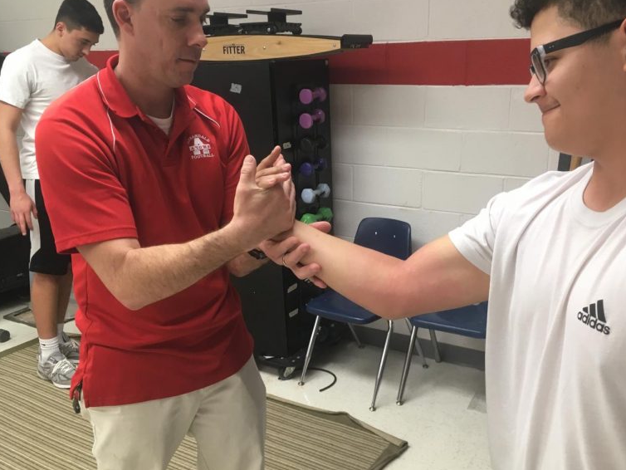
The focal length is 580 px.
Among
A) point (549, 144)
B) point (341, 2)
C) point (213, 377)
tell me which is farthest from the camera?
point (341, 2)

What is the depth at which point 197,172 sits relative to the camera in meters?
1.47

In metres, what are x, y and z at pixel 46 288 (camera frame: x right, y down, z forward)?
(-1.40, 0.28, 3.05)

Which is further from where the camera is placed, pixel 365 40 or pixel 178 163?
pixel 365 40

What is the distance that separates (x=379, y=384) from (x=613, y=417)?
2.02 metres

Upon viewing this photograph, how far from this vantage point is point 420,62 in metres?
2.86

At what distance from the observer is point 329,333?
326cm

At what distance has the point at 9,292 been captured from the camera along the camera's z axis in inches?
162

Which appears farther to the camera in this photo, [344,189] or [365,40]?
[344,189]

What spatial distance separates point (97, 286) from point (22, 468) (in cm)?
151

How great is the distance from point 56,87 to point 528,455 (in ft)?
9.77

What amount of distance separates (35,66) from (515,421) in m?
2.96

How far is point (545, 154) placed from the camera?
8.78ft

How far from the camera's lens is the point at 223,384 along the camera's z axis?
1542 millimetres

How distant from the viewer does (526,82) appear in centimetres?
261

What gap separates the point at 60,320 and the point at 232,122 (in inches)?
84.4

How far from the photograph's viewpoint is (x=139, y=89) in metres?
1.43

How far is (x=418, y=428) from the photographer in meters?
2.59

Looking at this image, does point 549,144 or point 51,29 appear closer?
point 549,144

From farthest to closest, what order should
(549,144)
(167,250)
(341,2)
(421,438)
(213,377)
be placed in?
(341,2) → (421,438) → (213,377) → (167,250) → (549,144)

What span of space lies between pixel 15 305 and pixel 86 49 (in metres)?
1.96

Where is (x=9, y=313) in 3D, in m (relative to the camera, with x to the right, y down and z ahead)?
(-2.05, 0.53, 3.94)

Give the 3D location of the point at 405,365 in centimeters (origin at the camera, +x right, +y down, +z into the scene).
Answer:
(45, 64, 282)
